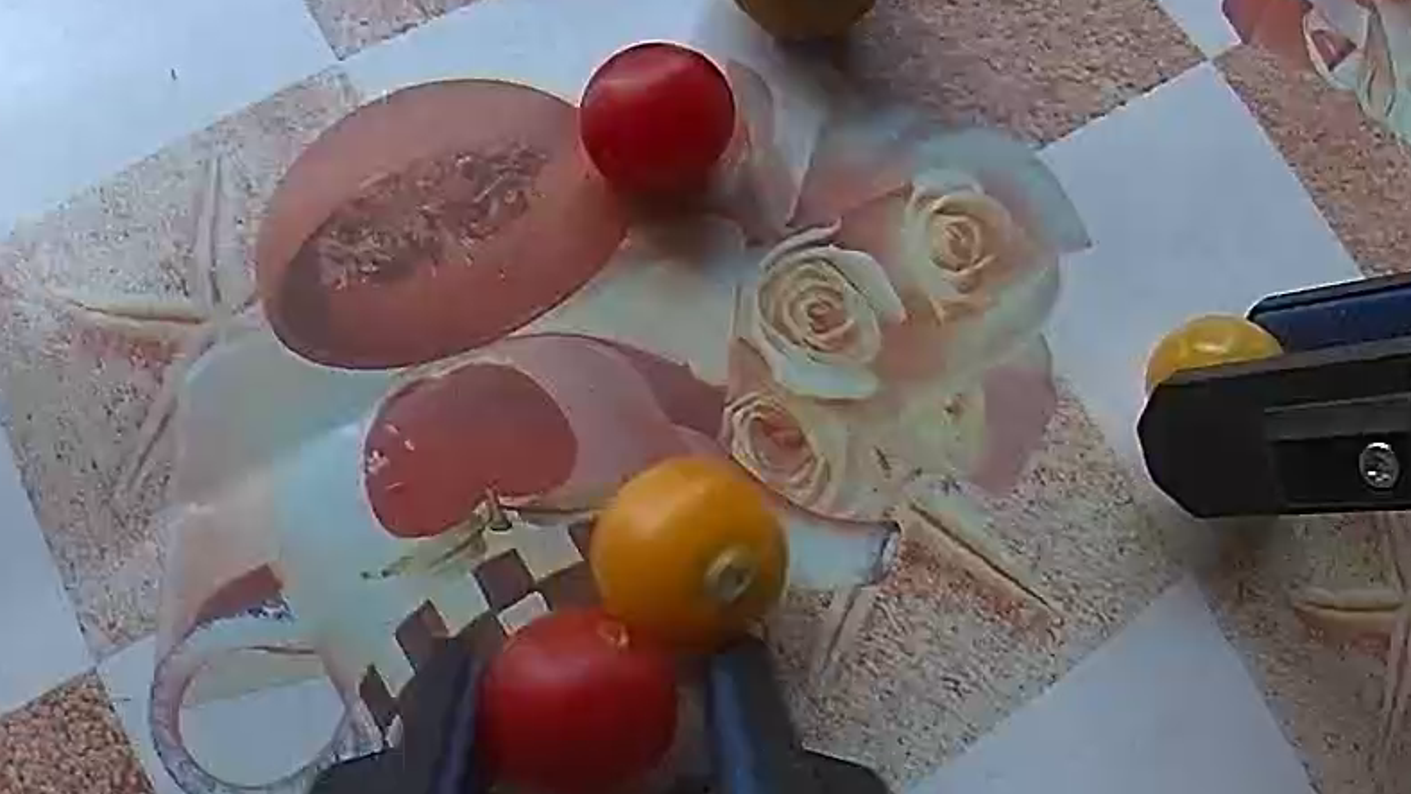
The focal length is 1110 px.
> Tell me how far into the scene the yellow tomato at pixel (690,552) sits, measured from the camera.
4.5 inches
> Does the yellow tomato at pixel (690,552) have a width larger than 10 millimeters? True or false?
True
